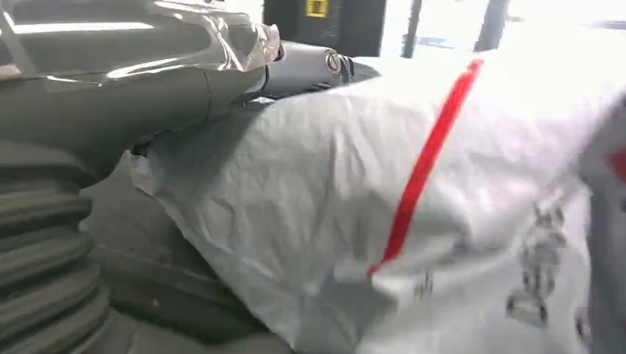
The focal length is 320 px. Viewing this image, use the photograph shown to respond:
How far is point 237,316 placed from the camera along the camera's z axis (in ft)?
0.439

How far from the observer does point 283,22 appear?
386 mm

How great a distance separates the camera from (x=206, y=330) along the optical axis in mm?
134
